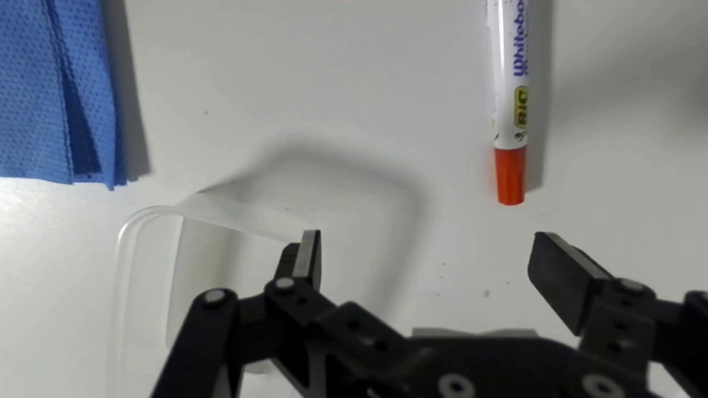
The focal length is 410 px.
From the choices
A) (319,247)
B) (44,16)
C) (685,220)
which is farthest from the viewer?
(685,220)

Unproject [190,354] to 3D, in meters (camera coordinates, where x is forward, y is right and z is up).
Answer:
(0.087, -0.035, -0.033)

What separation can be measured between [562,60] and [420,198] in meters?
0.111

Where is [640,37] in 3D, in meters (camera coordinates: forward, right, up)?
(0.224, 0.156, 0.088)

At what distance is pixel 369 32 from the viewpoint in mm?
224

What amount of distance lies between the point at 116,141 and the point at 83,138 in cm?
2.0

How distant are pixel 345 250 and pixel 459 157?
0.317 ft

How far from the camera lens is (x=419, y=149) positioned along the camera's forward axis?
25.1cm

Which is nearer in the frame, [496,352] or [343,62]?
[496,352]

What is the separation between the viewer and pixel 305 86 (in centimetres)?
23.5

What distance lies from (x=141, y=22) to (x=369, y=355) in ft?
0.719

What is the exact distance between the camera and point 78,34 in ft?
0.709

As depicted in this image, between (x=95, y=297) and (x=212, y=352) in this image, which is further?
(x=95, y=297)

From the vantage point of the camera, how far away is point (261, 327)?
4.35 inches

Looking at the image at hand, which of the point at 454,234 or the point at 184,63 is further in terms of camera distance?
the point at 454,234

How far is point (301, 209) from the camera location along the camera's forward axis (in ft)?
0.874

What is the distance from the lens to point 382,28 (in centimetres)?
22.3

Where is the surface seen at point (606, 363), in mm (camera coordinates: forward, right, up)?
(81, 50, -33)

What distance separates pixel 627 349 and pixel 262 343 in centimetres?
8.7

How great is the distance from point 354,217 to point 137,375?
0.698 ft

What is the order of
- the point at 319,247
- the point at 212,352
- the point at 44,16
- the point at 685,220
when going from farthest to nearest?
the point at 685,220 → the point at 44,16 → the point at 319,247 → the point at 212,352

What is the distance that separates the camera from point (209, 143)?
0.812ft

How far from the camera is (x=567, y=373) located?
0.088m
